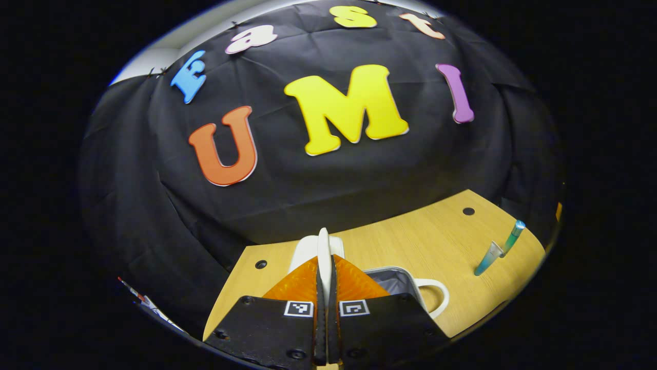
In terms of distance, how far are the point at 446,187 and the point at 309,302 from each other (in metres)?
0.768

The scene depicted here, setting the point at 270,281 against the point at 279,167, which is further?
the point at 279,167

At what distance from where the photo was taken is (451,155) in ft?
1.779

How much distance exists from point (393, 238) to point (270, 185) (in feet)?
1.567

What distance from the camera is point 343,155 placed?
53.6 cm

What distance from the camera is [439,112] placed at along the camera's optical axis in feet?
1.533

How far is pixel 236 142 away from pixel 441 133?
0.786 meters

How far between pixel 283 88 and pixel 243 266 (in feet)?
2.471

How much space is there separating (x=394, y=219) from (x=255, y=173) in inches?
21.97

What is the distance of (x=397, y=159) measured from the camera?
21.42 inches

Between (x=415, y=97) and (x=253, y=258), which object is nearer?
(x=415, y=97)

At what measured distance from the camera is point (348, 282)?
0.091 meters

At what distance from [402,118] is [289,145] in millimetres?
407

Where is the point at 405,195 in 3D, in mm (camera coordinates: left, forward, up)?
(-315, 606, -30)

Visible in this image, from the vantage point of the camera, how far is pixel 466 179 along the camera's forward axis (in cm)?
58.5

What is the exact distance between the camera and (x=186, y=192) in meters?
0.562

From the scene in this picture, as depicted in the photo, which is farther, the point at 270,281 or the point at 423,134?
the point at 423,134

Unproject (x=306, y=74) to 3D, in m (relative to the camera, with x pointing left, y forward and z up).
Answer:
(0.068, 0.418, 0.431)

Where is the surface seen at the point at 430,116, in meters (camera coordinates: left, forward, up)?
(-0.394, 0.477, 0.312)

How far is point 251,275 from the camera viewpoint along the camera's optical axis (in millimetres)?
464

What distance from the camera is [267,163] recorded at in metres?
0.541
